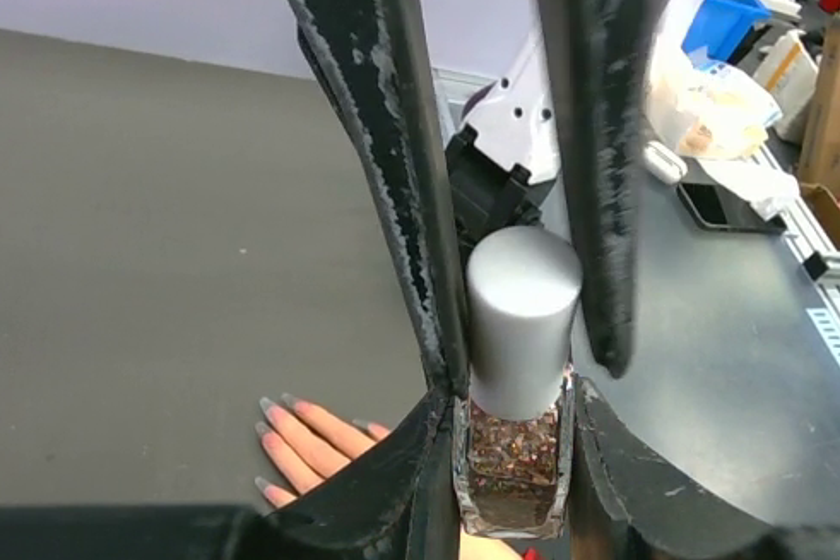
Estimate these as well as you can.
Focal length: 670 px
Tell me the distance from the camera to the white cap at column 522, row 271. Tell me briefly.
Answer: Roughly 9.3 cm from the viewpoint.
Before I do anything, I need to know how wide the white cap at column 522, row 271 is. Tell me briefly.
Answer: 1.4 cm
